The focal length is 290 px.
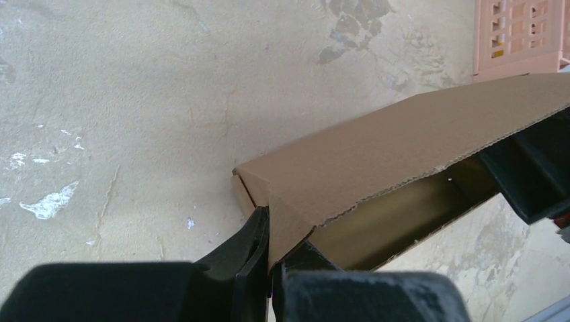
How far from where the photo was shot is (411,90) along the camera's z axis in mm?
326

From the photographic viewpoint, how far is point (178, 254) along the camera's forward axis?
216 millimetres

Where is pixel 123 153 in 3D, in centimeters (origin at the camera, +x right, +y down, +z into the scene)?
(-11.4, -0.7, 19.7)

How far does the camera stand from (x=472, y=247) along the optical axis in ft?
1.292

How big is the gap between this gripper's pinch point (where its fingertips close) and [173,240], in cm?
10.7

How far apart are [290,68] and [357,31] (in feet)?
0.294

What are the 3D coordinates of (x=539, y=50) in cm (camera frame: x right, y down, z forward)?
(27.9, -12.6, 31.9)

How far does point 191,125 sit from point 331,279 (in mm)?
205

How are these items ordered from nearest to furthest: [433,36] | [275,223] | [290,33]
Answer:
[275,223]
[290,33]
[433,36]

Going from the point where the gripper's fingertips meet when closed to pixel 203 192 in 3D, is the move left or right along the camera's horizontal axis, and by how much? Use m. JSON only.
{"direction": "left", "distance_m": 0.059}

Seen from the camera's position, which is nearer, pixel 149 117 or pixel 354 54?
pixel 149 117

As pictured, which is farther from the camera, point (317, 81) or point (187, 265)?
point (317, 81)

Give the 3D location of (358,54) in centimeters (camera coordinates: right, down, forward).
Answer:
(7.0, -11.1, 28.9)

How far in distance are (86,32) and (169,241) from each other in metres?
0.151

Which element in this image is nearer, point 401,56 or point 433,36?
point 401,56

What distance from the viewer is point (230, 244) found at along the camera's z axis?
9.2 cm

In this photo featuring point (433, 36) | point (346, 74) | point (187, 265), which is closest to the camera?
point (187, 265)

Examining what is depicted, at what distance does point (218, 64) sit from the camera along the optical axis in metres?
0.225

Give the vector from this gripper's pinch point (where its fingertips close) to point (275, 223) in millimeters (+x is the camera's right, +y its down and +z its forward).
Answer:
(3, -4, -46)

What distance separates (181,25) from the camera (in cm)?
21.1

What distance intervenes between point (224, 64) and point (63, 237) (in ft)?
0.534

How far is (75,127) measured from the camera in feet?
0.602

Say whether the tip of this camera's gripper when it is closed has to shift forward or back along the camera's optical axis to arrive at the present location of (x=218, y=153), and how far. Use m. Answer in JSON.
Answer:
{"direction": "forward", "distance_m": 0.079}

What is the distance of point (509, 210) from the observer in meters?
0.438

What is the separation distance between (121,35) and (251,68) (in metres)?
0.094

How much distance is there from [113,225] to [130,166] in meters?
0.042

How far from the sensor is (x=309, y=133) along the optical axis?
265 mm
